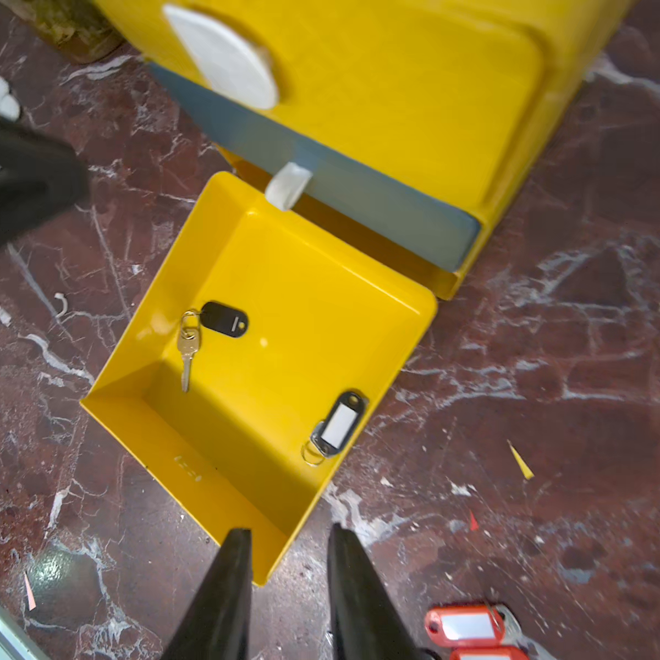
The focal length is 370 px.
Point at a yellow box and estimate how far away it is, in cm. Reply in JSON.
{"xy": [338, 314], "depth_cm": 29.3}
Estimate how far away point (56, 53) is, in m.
0.436
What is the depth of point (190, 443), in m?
0.324
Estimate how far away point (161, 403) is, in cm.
33.8
